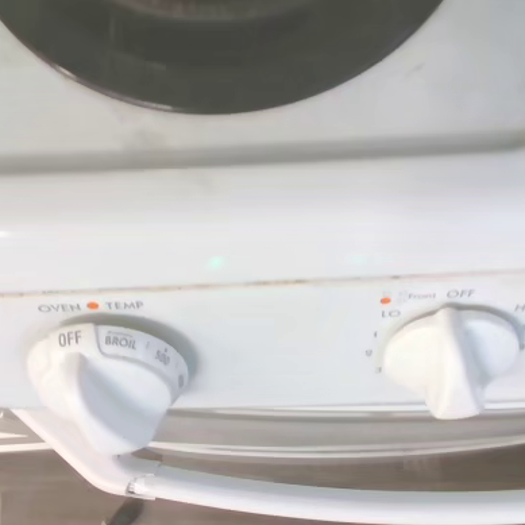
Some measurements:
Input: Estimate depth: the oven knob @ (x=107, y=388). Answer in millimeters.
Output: 295 mm
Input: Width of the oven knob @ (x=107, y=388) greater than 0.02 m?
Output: yes
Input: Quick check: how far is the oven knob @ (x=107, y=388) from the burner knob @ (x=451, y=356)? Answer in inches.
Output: 4.9 in
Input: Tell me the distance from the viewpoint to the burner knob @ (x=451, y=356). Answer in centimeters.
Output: 28.6 cm
